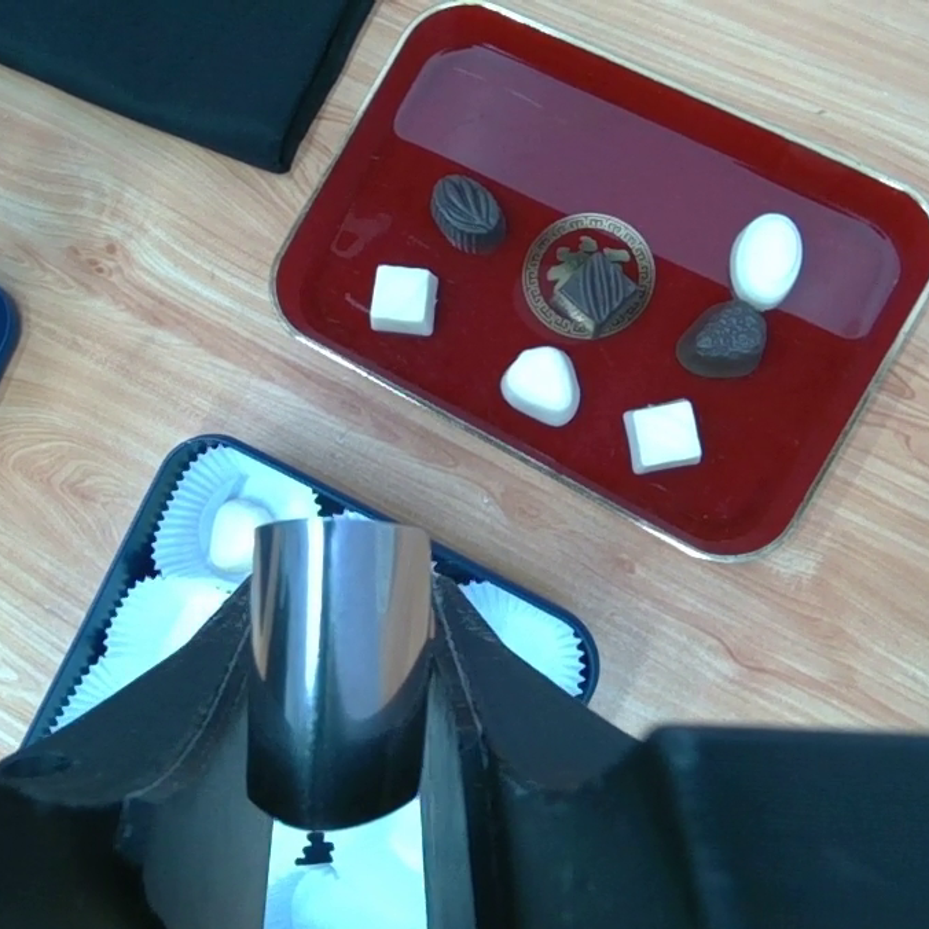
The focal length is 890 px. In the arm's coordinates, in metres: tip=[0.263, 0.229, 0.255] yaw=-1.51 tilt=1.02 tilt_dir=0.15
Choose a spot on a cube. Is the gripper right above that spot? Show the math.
Cube: at (404, 300)
Going straight down, the gripper lands at: (340, 593)
Error right in the picture ≈ -0.008 m, ignoring height (the point only appears right of the landing spot because of the viewpoint)
Error up in the picture ≈ 0.127 m
Picture right, in the arm's axes = (cos(yaw), sin(yaw)) = (cos(-1.51), sin(-1.51)) = (0.061, -0.998)
Picture up, in the arm's axes = (-sin(yaw), cos(yaw)) = (0.998, 0.061)
Move = error right * picture right + error up * picture up = -0.008 * (0.061, -0.998) + 0.127 * (0.998, 0.061) = (0.126, 0.016) m
Goal = tip + move = (0.263, 0.229) + (0.126, 0.016) = (0.389, 0.245) m
Distance to move = sqrt(0.126^2 + 0.016^2) = 0.127 m
Lined up (within 0.02 m)? 0.127 >= 0.02, so no
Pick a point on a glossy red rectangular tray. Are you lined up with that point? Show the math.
Glossy red rectangular tray: at (654, 165)
Going straight down, the gripper lands at: (340, 593)
Error right in the picture ≈ 0.099 m
Error up in the picture ≈ 0.183 m
Picture right, in the arm's axes = (cos(yaw), sin(yaw)) = (cos(-1.51), sin(-1.51)) = (0.061, -0.998)
Picture up, in the arm's axes = (-sin(yaw), cos(yaw)) = (0.998, 0.061)
Move = error right * picture right + error up * picture up = 0.099 * (0.061, -0.998) + 0.183 * (0.998, 0.061) = (0.189, -0.088) m
Goal = tip + move = (0.263, 0.229) + (0.189, -0.088) = (0.452, 0.141) m
Distance to move = sqrt(0.189^2 + (-0.088)^2) = 0.208 m
Lined up (within 0.02 m)? 0.208 >= 0.02, so no
